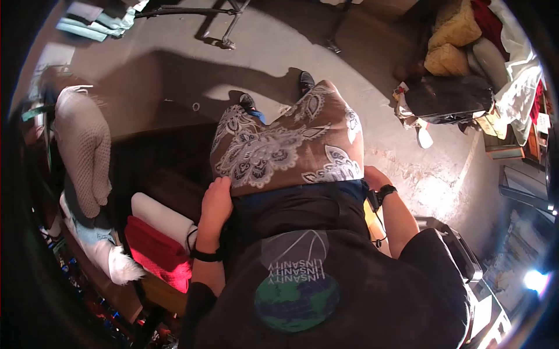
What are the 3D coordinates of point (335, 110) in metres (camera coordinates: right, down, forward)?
(0.145, -0.181, 0.519)

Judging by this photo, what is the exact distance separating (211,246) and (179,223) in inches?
7.05

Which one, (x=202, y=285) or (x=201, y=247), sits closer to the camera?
(x=202, y=285)

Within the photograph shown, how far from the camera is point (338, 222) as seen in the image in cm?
32.5

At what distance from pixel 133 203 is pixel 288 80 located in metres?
1.07

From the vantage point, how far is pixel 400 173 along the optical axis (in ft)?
3.89

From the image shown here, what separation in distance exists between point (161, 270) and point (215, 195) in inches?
14.35

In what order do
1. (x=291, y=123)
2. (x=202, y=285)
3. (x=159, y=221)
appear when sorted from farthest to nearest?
(x=291, y=123) > (x=159, y=221) > (x=202, y=285)

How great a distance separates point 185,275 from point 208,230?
26.3 centimetres

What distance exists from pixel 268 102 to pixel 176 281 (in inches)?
41.55

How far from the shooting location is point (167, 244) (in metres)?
0.40

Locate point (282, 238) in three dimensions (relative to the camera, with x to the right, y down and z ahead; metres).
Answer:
(-0.010, 0.123, 0.294)

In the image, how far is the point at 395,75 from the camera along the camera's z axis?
0.95m

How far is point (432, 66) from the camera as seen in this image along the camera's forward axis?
0.62m

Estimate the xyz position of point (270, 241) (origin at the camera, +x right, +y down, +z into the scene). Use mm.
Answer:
(-32, 129, 296)

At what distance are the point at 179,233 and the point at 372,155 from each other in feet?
3.94

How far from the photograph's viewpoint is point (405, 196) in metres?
1.25

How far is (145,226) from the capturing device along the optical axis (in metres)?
0.40

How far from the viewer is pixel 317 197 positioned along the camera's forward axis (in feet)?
1.25

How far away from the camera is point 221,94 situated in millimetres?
1117

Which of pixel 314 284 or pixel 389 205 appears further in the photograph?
pixel 389 205

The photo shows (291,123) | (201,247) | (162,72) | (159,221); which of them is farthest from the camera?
(162,72)

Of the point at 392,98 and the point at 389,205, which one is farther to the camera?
the point at 392,98
